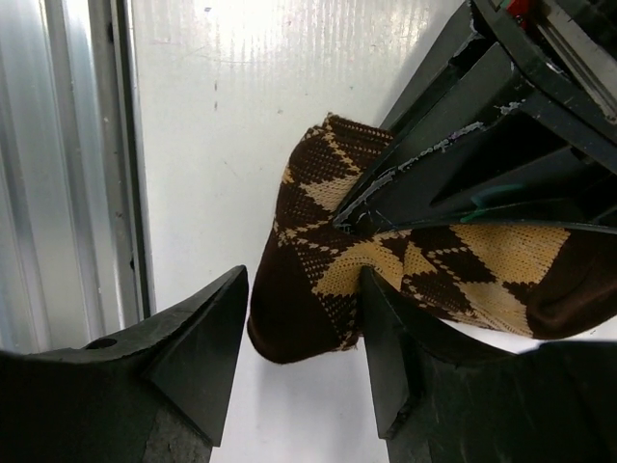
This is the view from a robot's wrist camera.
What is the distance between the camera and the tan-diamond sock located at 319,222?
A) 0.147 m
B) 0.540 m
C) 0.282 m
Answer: A) 0.147 m
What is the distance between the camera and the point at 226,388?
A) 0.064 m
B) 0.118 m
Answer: B) 0.118 m
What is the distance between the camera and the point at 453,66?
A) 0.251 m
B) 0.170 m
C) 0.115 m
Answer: C) 0.115 m
